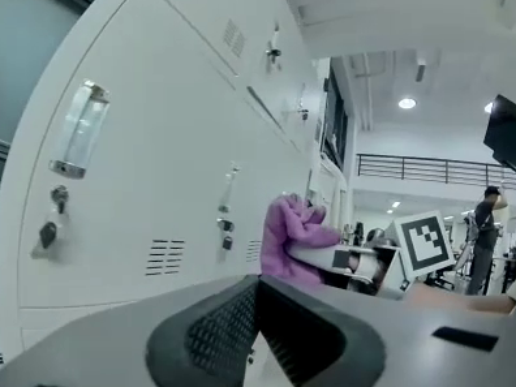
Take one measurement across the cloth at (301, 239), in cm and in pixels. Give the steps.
Actual size: about 7.2 cm
Edge pixels: (263, 230), (326, 246)
Size in the image = sqrt((326 - 263)^2 + (246 - 230)^2) = 65 px
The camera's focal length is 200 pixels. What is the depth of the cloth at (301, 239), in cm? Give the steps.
Depth = focal length * actual size / size in the image = 200 * 7.2 / 65 = 22.2 cm
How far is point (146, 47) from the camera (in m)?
0.222
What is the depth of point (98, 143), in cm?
19.4
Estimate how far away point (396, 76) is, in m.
4.507
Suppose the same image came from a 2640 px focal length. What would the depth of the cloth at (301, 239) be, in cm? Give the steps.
Depth = focal length * actual size / size in the image = 2640 * 7.2 / 65 = 292.4 cm
